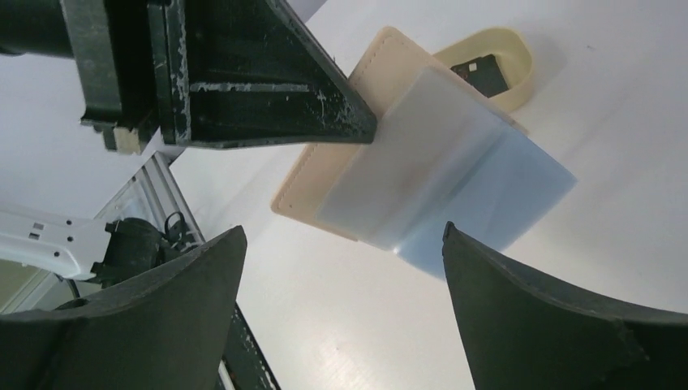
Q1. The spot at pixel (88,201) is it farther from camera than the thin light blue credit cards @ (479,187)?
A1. yes

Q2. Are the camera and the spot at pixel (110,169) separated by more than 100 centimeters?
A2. no

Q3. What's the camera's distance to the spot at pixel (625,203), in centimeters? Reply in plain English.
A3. From where the picture was taken, the spot at pixel (625,203) is about 31.8 centimeters away.

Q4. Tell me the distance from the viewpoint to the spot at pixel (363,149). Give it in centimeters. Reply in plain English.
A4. Measured from the camera, the spot at pixel (363,149) is 16.4 centimeters away.

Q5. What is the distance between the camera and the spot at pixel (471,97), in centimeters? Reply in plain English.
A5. Relative to the camera, the spot at pixel (471,97) sits at a depth of 15.9 centimeters.

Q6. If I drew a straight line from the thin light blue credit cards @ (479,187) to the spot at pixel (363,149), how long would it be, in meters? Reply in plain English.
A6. Taking depth into account, the thin light blue credit cards @ (479,187) and the spot at pixel (363,149) are 0.068 meters apart.

